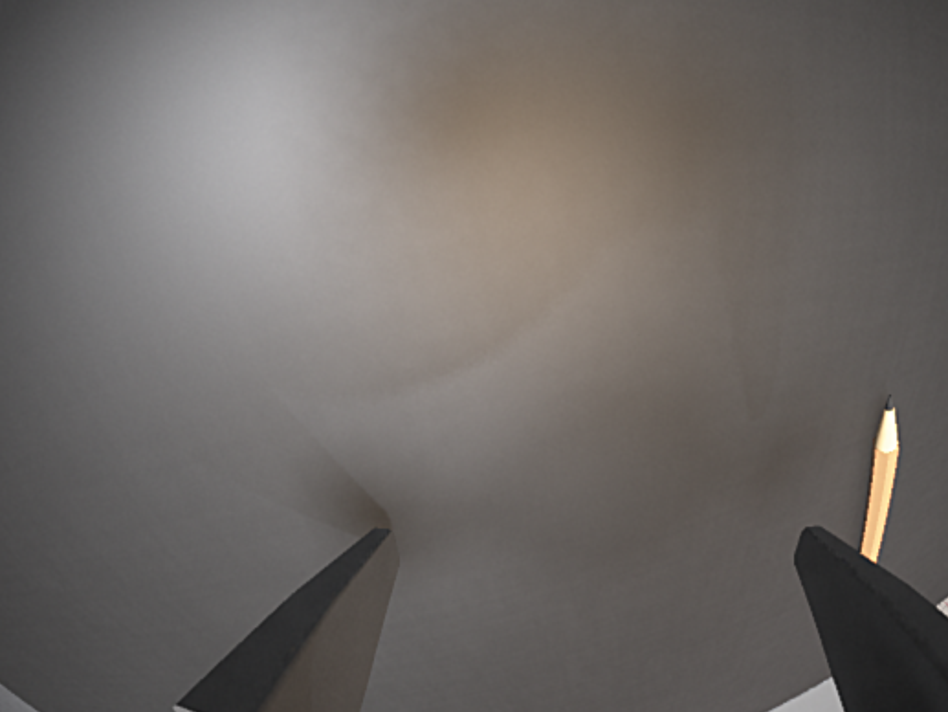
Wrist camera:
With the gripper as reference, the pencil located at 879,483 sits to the right.
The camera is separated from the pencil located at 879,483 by 0.160 metres.
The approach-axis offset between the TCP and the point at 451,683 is 0.024 metres.
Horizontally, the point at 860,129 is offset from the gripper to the right.
